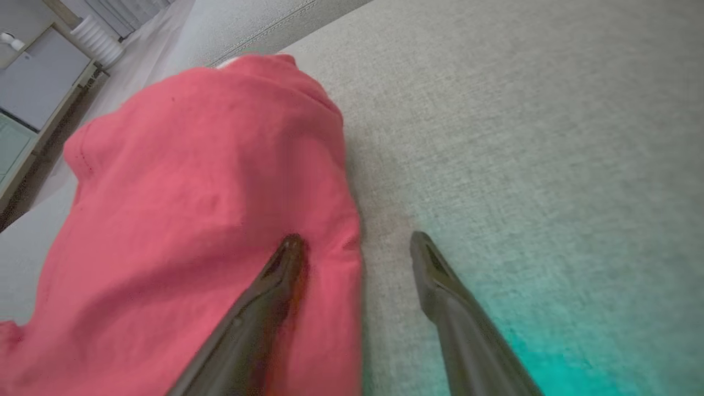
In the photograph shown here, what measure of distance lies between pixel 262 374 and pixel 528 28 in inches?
7.12

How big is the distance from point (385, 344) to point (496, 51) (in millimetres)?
139

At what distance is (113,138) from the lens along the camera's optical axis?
0.120 m

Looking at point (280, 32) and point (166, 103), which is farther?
point (280, 32)

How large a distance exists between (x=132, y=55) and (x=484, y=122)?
3279mm

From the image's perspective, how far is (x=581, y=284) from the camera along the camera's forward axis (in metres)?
0.074

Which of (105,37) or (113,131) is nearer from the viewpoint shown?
(113,131)

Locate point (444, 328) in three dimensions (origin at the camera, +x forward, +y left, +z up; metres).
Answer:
(0.074, -0.025, -0.030)

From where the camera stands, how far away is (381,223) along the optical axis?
105mm

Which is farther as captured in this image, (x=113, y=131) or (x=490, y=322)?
(x=113, y=131)

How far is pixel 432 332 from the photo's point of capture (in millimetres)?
83

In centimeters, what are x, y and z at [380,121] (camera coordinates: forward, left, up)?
(13.1, -1.4, 4.8)

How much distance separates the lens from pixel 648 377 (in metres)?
0.061

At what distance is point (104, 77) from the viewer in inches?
93.20

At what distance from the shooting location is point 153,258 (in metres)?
0.085

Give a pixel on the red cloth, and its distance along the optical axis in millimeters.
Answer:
(193,182), 92 millimeters

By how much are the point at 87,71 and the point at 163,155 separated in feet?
10.368

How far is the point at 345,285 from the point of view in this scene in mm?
91
